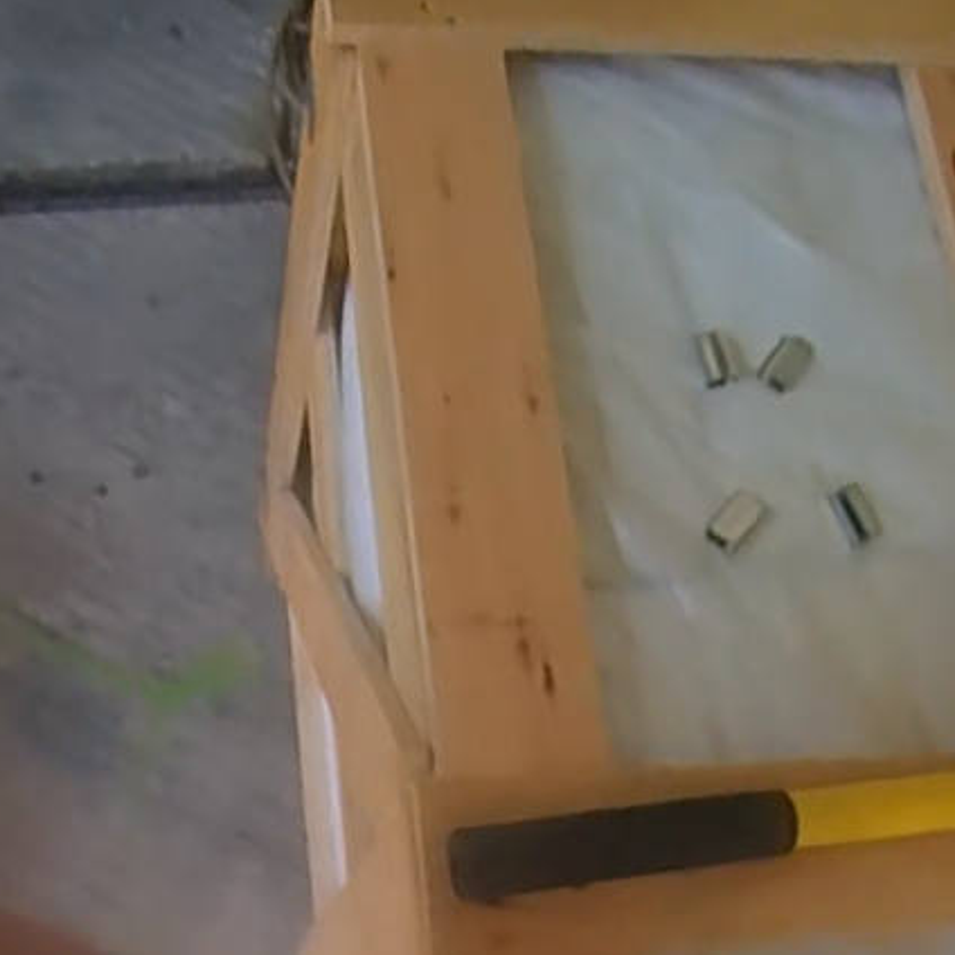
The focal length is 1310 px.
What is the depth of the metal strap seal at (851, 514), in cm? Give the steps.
Edge pixels: (841, 486), (870, 543)
True span ~ 3.3 cm
Span in pixels = sqrt((870 - 841)**2 + (543 - 486)**2) = 64 px
Distance = focal length * true span / span in pixels = 1310 * 3.3 / 64 = 67.5 cm
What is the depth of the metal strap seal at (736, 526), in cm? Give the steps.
Edge pixels: (758, 496), (713, 545)
True span ~ 3.4 cm
Span in pixels = sqrt((758 - 713)**2 + (545 - 496)**2) = 67 px
Distance = focal length * true span / span in pixels = 1310 * 3.4 / 67 = 66.5 cm
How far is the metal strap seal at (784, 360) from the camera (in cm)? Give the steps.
Edge pixels: (805, 338), (768, 388)
True span ~ 3.3 cm
Span in pixels = sqrt((805 - 768)**2 + (388 - 338)**2) = 62 px
Distance = focal length * true span / span in pixels = 1310 * 3.3 / 62 = 69.7 cm
